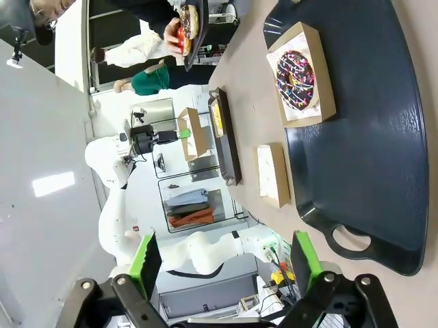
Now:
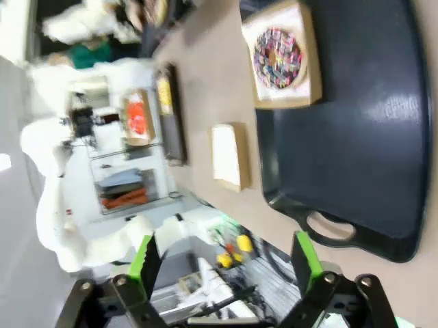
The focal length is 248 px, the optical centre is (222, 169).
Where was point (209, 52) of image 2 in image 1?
[250, 78]
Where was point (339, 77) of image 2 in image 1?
[348, 94]
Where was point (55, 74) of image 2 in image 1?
[120, 99]
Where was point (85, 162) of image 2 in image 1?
[154, 182]
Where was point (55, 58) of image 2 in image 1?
[120, 85]
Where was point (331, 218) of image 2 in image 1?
[353, 231]
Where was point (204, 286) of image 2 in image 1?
[259, 304]
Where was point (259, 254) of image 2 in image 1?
hidden
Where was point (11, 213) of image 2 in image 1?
[77, 227]
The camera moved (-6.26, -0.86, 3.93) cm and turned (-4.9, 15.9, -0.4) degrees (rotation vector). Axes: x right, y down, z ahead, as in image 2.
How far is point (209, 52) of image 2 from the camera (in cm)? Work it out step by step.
In image 1: (250, 78)
Lens distortion: too large to triangulate
Depth by eye ~ 55.1 cm
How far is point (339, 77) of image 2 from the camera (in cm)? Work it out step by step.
In image 1: (348, 94)
Lens distortion: too large to triangulate
Depth by eye ~ 26.6 cm
